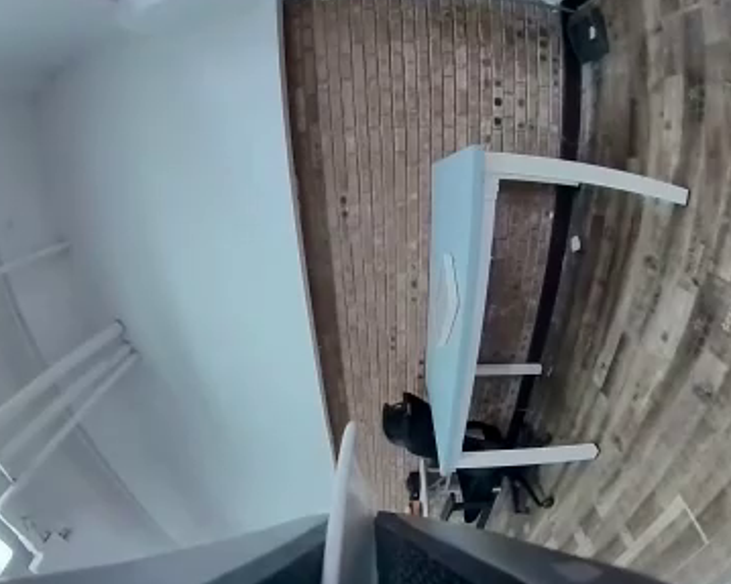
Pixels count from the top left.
What depth would a depth sensor at the camera report for the spot at pixel [316, 304]?
Answer:
192cm.
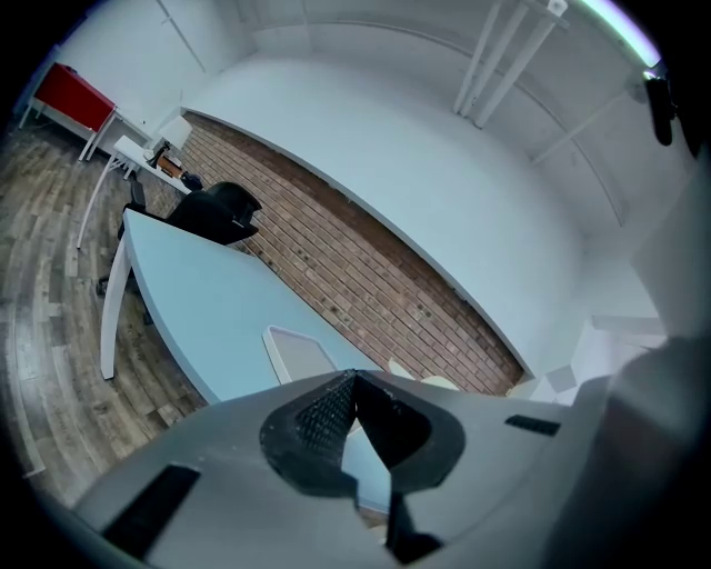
What depth would a depth sensor at the camera report for the spot at pixel [489, 299]?
Answer:
90cm.
